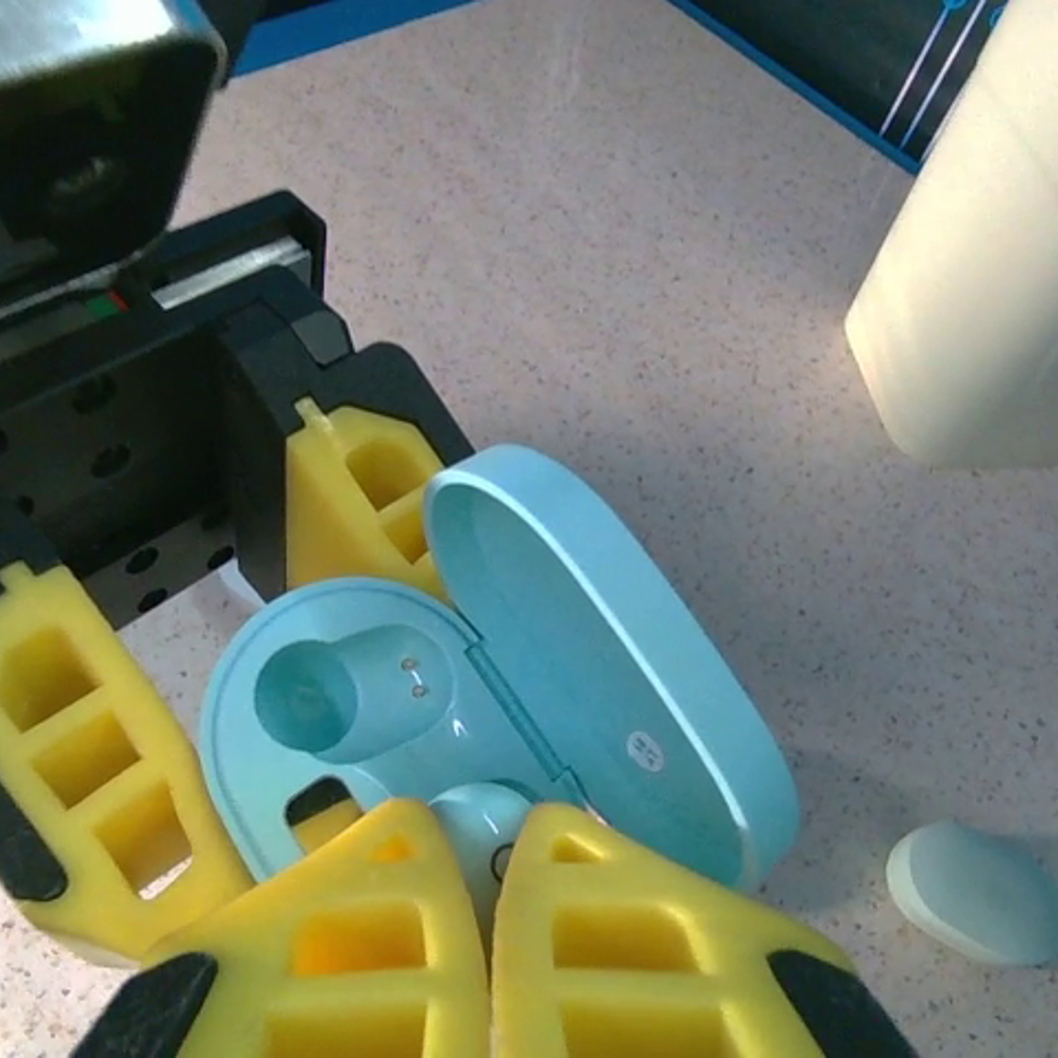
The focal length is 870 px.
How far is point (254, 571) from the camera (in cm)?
16.8
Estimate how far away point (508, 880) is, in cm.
7.3
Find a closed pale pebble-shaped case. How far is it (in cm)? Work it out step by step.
Location: (977, 893)
Opposite edges: (963, 952), (997, 836)
Size in pixels = √((997 - 963)² + (952 - 836)²) = 121 px
Physical size ≈ 4.5 cm
Distance from the camera = focal length × physical size / size in pixels = 870 × 4.5 / 121 = 32.4 cm
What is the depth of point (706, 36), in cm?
64.8
